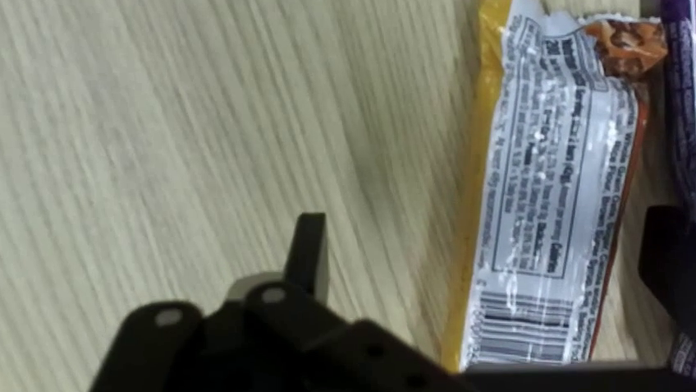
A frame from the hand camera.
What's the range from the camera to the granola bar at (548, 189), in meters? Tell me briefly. 0.160 metres from the camera.
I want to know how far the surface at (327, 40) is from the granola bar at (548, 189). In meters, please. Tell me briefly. 0.074 metres or so.
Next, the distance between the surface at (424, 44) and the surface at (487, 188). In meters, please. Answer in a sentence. My estimate is 0.044 metres.
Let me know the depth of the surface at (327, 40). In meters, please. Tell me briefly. Roughly 0.169 metres from the viewpoint.
